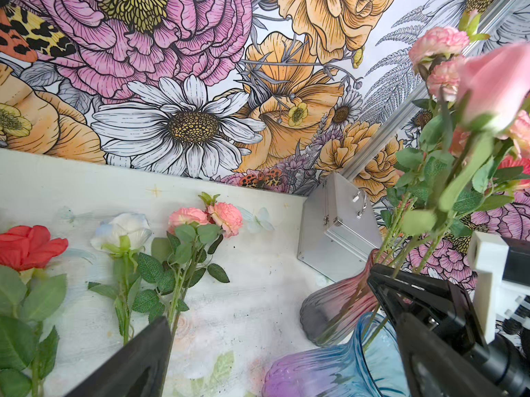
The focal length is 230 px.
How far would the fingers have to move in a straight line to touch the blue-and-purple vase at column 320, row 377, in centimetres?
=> 26.9cm
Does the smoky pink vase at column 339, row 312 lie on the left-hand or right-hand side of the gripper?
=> right
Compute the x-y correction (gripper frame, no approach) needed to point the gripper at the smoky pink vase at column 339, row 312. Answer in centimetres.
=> 10.2cm to the right / 30.0cm down
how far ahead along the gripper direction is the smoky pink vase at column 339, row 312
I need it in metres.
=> 0.246m
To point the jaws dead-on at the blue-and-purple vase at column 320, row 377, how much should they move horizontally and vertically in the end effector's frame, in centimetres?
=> 4.4cm to the right / 24.2cm down
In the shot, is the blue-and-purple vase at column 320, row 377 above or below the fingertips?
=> below
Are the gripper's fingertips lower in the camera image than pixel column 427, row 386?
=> no
